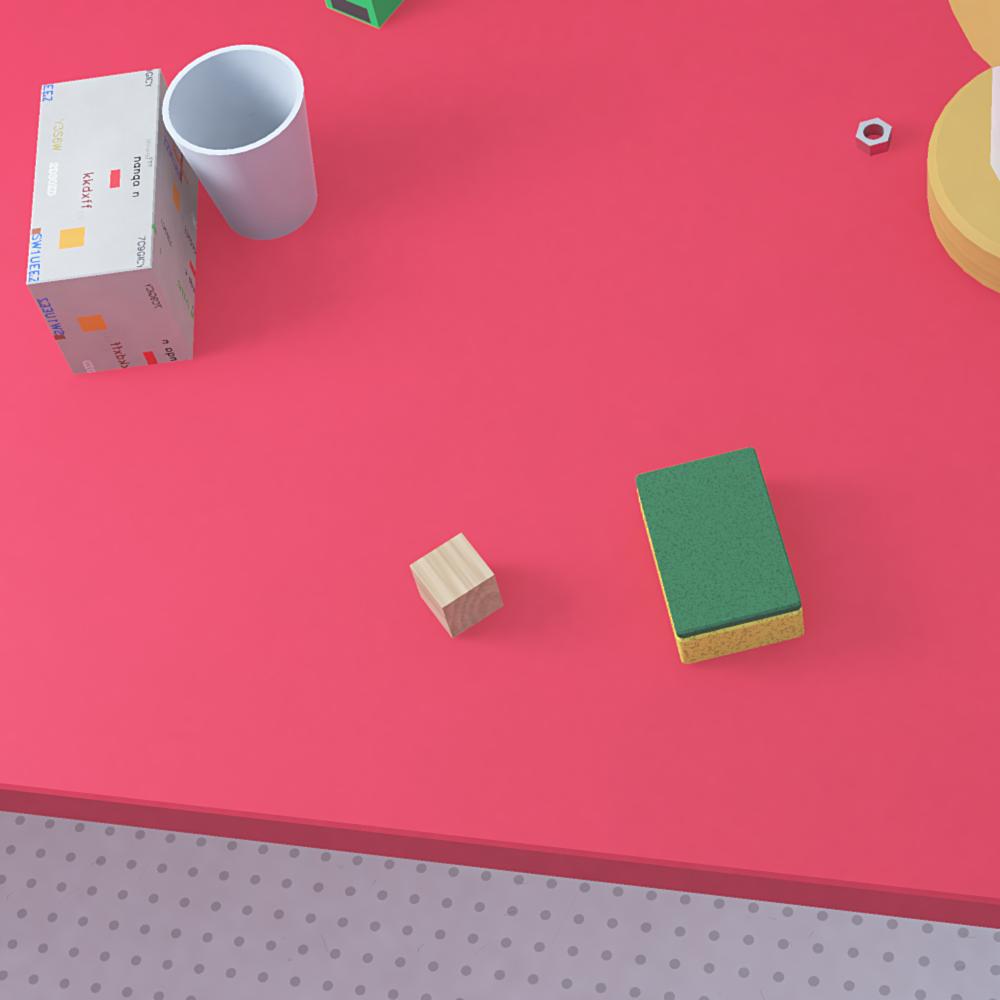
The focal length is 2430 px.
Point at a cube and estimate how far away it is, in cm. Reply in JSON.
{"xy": [457, 585], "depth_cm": 109.2}
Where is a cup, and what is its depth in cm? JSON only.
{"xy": [242, 115], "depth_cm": 125.1}
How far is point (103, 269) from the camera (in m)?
1.16
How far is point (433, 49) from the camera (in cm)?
130.9
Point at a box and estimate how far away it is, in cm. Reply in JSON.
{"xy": [113, 225], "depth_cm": 117.5}
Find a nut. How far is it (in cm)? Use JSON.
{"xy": [873, 129], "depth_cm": 122.7}
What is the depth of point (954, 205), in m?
1.16
